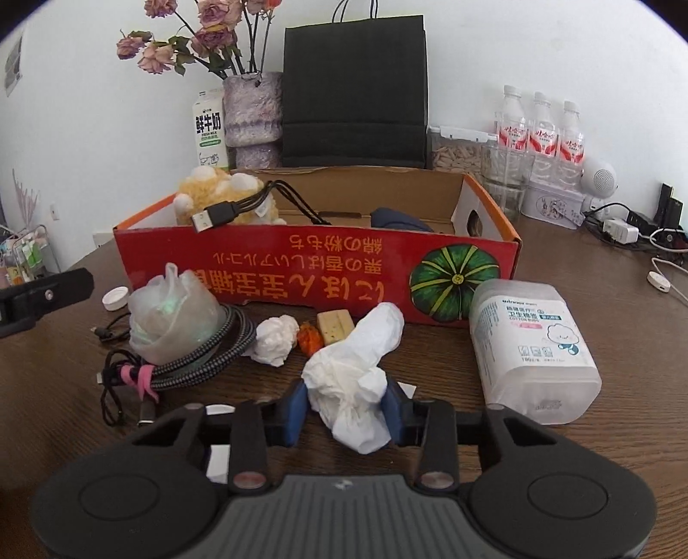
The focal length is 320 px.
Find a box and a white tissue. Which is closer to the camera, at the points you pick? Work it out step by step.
Box: at (342, 265), depth ≈ 20.4 cm
White tissue: at (345, 381), depth ≈ 13.2 cm
Compare the depths: 13.2 < 20.4
Closer: white tissue
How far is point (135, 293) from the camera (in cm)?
16.4
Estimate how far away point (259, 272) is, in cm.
22.0
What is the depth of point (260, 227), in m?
0.197
